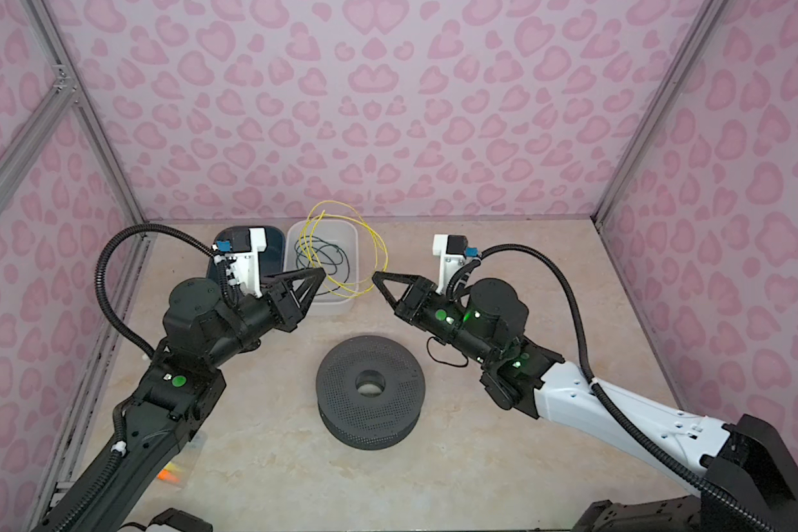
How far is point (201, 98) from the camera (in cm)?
100.6
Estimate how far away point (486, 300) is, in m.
0.58
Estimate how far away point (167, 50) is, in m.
0.93
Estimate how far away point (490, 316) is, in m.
0.57
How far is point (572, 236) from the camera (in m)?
1.21
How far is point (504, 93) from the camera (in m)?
1.01
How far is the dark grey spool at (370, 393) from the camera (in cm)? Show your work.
Real size ≈ 20.1 cm
Opposite edges: (314, 393), (426, 393)
Size in the image = 426 - 314 = 112 px
Focal length ≈ 480 px
Distance from the camera = focal length × real size / size in the image = 480 × 20.1 / 112 = 86.1 cm
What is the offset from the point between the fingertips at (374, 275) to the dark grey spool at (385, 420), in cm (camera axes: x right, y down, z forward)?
2.5, 25.3, 9.4
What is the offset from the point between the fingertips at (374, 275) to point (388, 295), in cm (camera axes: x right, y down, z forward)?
1.8, 2.9, -2.7
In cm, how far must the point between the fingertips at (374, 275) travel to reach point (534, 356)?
25.3
